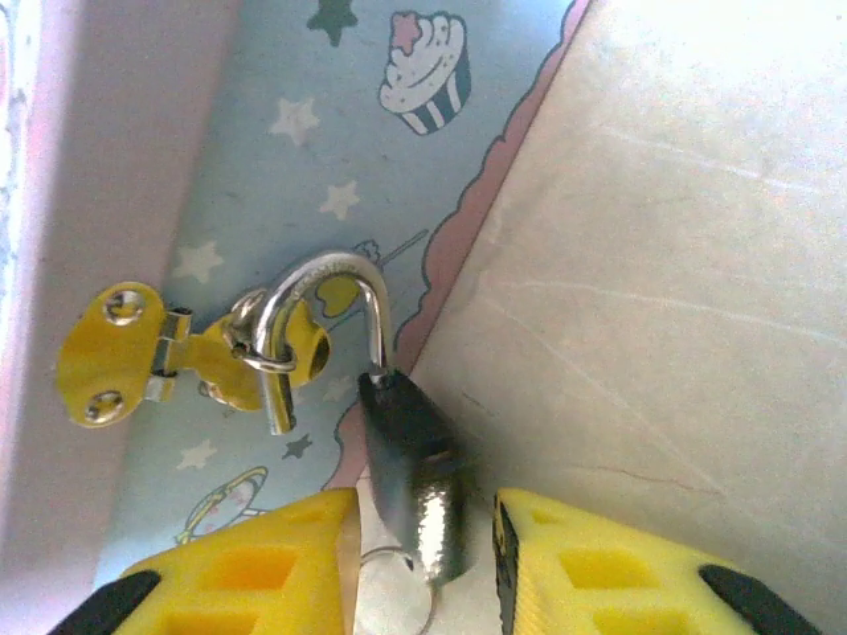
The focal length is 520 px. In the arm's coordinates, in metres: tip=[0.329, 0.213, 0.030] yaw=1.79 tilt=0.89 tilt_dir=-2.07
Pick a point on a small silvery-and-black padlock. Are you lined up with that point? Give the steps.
Small silvery-and-black padlock: at (404, 437)
Where the gripper would land if lowered vertically: (425, 515)
Error right in the image ≈ 0.001 m
Error up in the image ≈ 0.015 m
Image right, in the arm's axes = (cos(yaw), sin(yaw)) = (cos(1.79), sin(1.79)) = (-0.217, 0.976)
Image up, in the arm's axes = (-sin(yaw), cos(yaw)) = (-0.976, -0.217)
Move = error right · image right + error up · image up = 0.001 · (-0.217, 0.976) + 0.015 · (-0.976, -0.217) = (-0.015, -0.002) m
Goal = tip + move = (0.329, 0.213) + (-0.015, -0.002) = (0.314, 0.211) m
Distance to move = √((-0.015)² + (-0.002)²) = 0.015 m
Lined up (within 0.02 m)? 0.015 < 0.02, so yes
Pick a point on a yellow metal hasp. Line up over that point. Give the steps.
Yellow metal hasp: at (119, 351)
Where the gripper would land if lowered vertically: (425, 515)
Error right in the image ≈ -0.013 m
Error up in the image ≈ 0.030 m
Image right, in the arm's axes = (cos(yaw), sin(yaw)) = (cos(1.79), sin(1.79)) = (-0.217, 0.976)
Image up, in the arm's axes = (-sin(yaw), cos(yaw)) = (-0.976, -0.217)
Move = error right · image right + error up · image up = -0.013 · (-0.217, 0.976) + 0.030 · (-0.976, -0.217) = (-0.026, -0.019) m
Goal = tip + move = (0.329, 0.213) + (-0.026, -0.019) = (0.303, 0.194) m
Distance to move = √((-0.026)² + (-0.019)²) = 0.032 m
Lined up already (within 0.02 m)? 0.032 ≥ 0.02, so no
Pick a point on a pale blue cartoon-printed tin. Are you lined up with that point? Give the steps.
Pale blue cartoon-printed tin: at (331, 146)
Where the gripper would land if lowered vertically: (425, 515)
Error right in the image ≈ 0.007 m, after correcting for the viewing angle (in raw pixels, the point is left of the landing spot)
Error up in the image ≈ 0.058 m
Image right, in the arm's axes = (cos(yaw), sin(yaw)) = (cos(1.79), sin(1.79)) = (-0.217, 0.976)
Image up, in the arm's axes = (-sin(yaw), cos(yaw)) = (-0.976, -0.217)
Move = error right · image right + error up · image up = 0.007 · (-0.217, 0.976) + 0.058 · (-0.976, -0.217) = (-0.058, -0.006) m
Goal = tip + move = (0.329, 0.213) + (-0.058, -0.006) = (0.271, 0.207) m
Distance to move = √((-0.058)² + (-0.006)²) = 0.058 m
Lined up (within 0.02 m)? 0.058 ≥ 0.02, so no
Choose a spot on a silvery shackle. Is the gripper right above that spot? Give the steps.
Silvery shackle: at (331, 271)
Where the gripper would land if lowered vertically: (425, 515)
Error right in the image ≈ 0.000 m
Error up in the image ≈ 0.042 m
Image right, in the arm's axes = (cos(yaw), sin(yaw)) = (cos(1.79), sin(1.79)) = (-0.217, 0.976)
Image up, in the arm's axes = (-sin(yaw), cos(yaw)) = (-0.976, -0.217)
Move = error right · image right + error up · image up = 0.000 · (-0.217, 0.976) + 0.042 · (-0.976, -0.217) = (-0.041, -0.009) m
Goal = tip + move = (0.329, 0.213) + (-0.041, -0.009) = (0.288, 0.204) m
Distance to move = √((-0.041)² + (-0.009)²) = 0.042 m
Lined up (within 0.02 m)? 0.042 ≥ 0.02, so no
